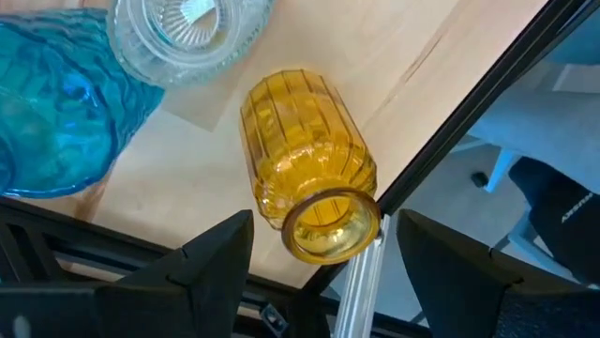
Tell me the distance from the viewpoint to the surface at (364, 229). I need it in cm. Approximately 11.8 centimetres.
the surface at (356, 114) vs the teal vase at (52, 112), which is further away The surface at (356, 114).
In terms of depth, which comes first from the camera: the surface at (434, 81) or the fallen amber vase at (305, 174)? The fallen amber vase at (305, 174).
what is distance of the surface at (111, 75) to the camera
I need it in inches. Approximately 4.4 inches.
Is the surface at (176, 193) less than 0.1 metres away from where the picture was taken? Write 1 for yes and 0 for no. 0
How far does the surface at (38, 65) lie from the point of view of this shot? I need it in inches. Approximately 3.6 inches.
